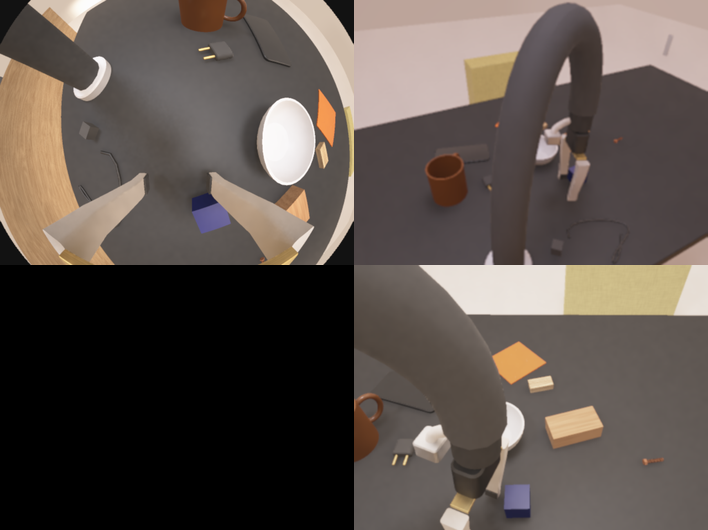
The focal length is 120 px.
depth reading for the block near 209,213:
111 millimeters
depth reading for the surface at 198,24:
154 millimeters
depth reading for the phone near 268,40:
147 millimeters
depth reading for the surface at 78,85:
146 millimeters
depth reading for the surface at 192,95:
162 millimeters
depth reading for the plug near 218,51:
149 millimeters
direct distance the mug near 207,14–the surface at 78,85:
241 millimeters
